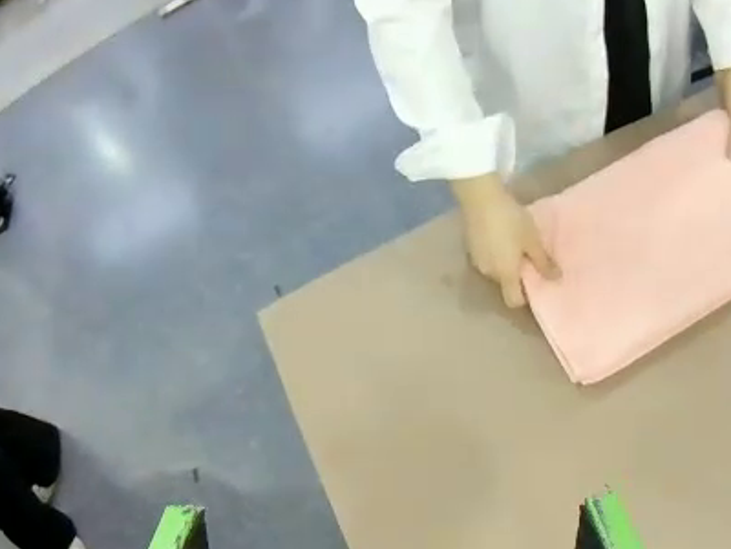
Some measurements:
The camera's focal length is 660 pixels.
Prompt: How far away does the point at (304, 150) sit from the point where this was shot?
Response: The range from the camera to the point at (304, 150) is 2.33 m.

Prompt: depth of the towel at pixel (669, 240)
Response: Looking through the camera, the towel at pixel (669, 240) is about 0.81 m away.

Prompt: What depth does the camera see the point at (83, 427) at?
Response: Along the camera's viewing axis, the point at (83, 427) is 1.98 m out.

